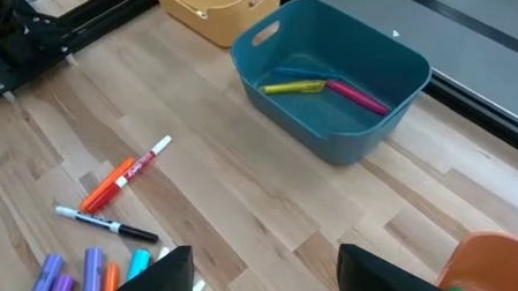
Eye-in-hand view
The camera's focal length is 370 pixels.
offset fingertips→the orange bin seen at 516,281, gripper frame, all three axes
right: 23.8 cm, down: 12.9 cm and forward: 18.4 cm
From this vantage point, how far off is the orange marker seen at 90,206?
44.4 cm
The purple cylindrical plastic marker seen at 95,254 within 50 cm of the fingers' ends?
yes
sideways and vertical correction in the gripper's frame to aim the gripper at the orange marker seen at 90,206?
left: 18.2 cm and down: 11.2 cm
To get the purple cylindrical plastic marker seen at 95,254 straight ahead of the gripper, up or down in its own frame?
down
